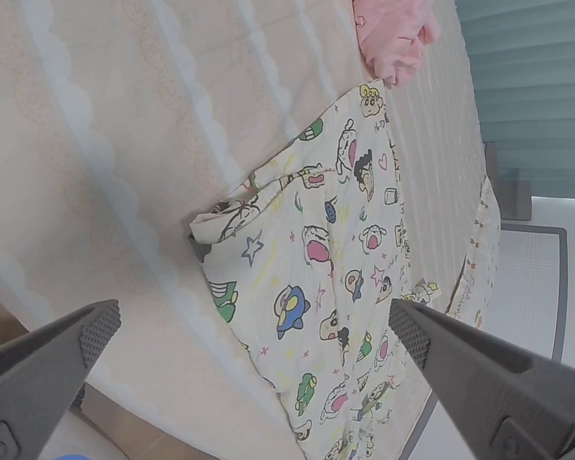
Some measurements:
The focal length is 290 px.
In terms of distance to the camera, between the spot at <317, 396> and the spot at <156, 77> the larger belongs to the spot at <317, 396>.
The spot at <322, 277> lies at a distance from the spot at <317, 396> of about fifteen centimetres.
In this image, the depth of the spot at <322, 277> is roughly twenty-eight centimetres.
